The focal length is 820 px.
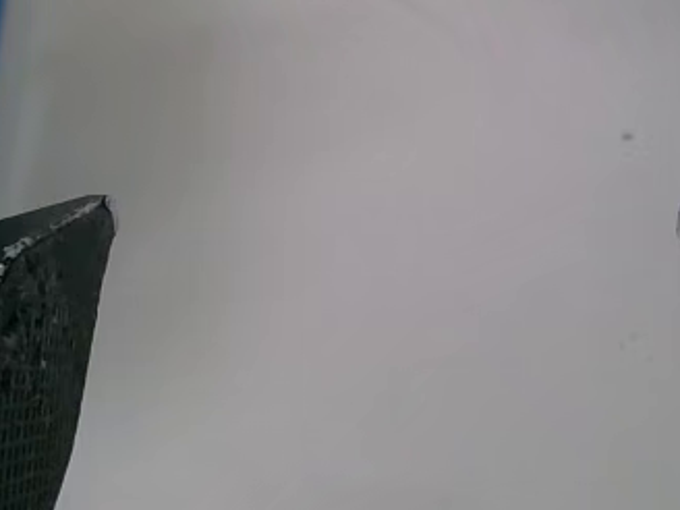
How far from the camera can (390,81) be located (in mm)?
199

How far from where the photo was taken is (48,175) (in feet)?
0.64

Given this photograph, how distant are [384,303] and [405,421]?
0.084ft

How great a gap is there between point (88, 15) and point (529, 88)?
11.4cm

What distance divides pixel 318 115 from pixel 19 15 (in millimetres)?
84

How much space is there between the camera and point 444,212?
0.19 metres

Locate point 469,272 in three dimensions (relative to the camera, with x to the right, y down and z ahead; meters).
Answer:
(0.029, 0.004, 0.186)

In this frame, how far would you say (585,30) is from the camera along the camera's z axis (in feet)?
0.66

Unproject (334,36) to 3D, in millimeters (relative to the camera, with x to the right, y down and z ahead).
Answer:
(-1, -55, 203)

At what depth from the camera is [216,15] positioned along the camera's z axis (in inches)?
8.06

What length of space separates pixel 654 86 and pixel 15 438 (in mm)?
173

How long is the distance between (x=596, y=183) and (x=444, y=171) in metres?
0.04

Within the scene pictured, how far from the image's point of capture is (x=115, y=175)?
0.19 metres

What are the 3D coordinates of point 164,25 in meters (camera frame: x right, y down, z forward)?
(-0.045, -0.059, 0.204)

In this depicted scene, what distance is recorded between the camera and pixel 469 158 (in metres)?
0.19

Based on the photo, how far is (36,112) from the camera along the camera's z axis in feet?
0.65

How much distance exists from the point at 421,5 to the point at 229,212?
0.07m

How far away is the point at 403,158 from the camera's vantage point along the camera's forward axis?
0.637ft
